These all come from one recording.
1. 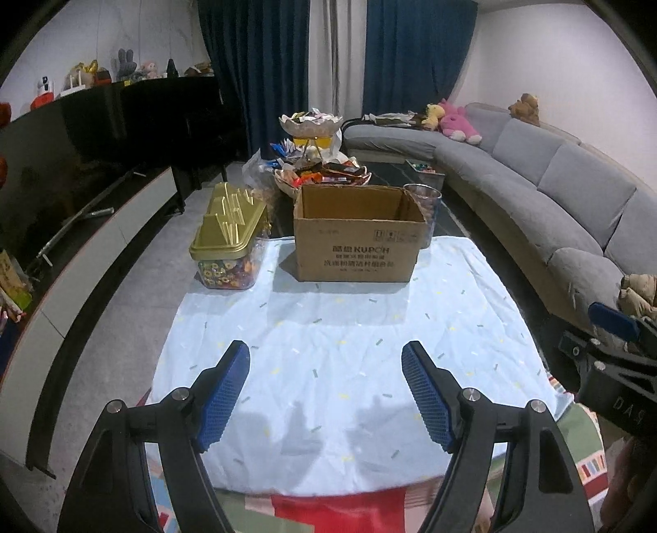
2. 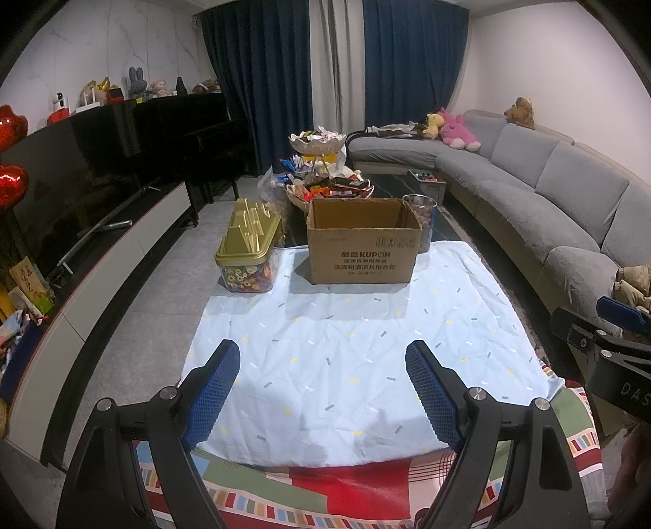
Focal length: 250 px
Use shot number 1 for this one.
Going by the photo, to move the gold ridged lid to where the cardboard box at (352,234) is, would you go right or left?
Right

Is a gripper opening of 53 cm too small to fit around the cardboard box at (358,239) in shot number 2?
No

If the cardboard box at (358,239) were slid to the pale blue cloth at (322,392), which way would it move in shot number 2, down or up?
Down

